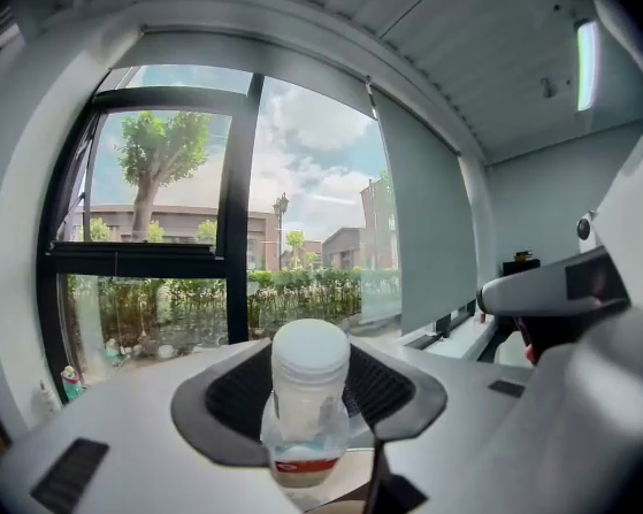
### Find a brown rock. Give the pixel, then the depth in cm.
I don't see a brown rock.

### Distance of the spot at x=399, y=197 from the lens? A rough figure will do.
102 centimetres.

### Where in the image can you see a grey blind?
x=428, y=211

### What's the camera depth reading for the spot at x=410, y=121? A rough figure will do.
129 centimetres.

